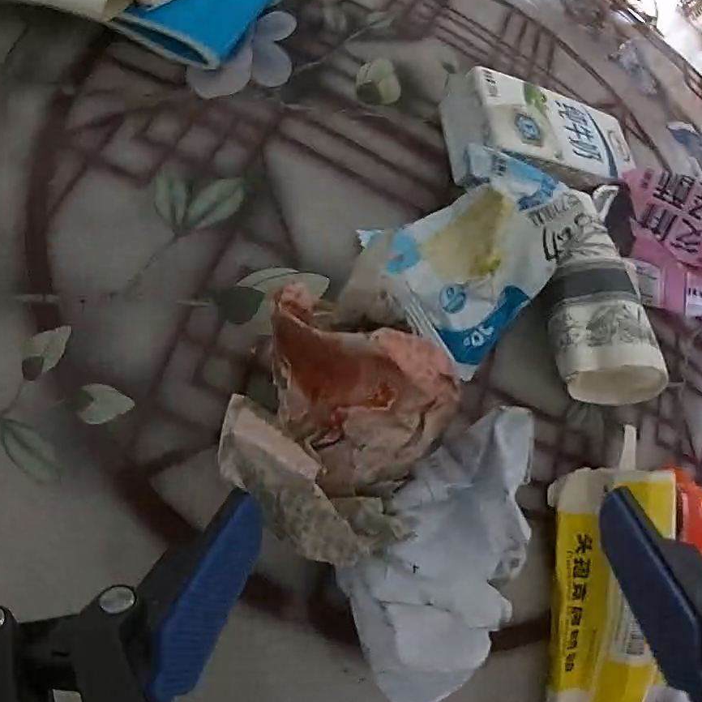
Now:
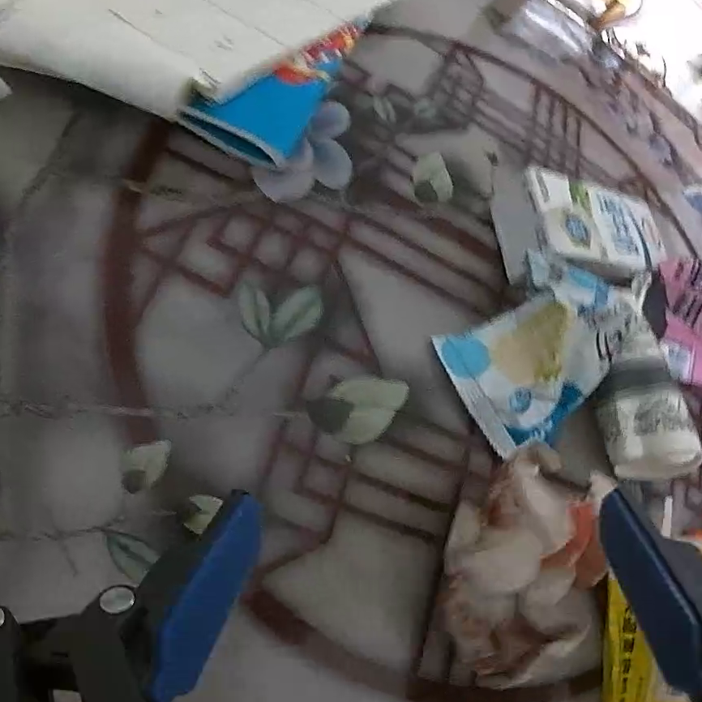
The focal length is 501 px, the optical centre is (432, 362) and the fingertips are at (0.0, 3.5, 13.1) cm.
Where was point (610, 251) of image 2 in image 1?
[567, 154]
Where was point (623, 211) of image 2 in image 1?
[587, 120]
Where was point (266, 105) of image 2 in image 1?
[203, 9]
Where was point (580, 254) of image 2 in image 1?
[531, 152]
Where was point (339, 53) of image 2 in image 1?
out of view
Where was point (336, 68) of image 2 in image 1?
out of view
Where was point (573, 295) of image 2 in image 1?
[514, 185]
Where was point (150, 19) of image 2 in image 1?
out of view
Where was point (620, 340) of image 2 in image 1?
[570, 238]
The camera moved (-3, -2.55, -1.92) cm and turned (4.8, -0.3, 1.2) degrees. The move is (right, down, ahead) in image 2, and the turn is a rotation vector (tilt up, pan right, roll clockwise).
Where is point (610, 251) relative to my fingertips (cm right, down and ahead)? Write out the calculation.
Same point in image 1: (567, 154)
Lens distortion: too large to triangulate
Estimated depth ≈ 25.6 cm
Right of the camera ≈ 9.7 cm
Down from the camera ≈ -6.0 cm
Offset = (right, down, depth) - fingertips = (9.7, -6.0, 25.6) - (0.0, 3.5, 13.1) = (9.7, -9.5, 12.5) cm
Between the fingers? no
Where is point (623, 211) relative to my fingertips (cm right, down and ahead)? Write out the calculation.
Same point in image 1: (587, 120)
Lens distortion: too large to triangulate
Estimated depth ≈ 27.7 cm
Right of the camera ≈ 11.5 cm
Down from the camera ≈ -9.1 cm
Offset = (right, down, depth) - fingertips = (11.5, -9.1, 27.7) - (0.0, 3.5, 13.1) = (11.5, -12.6, 14.6) cm
Between the fingers? no
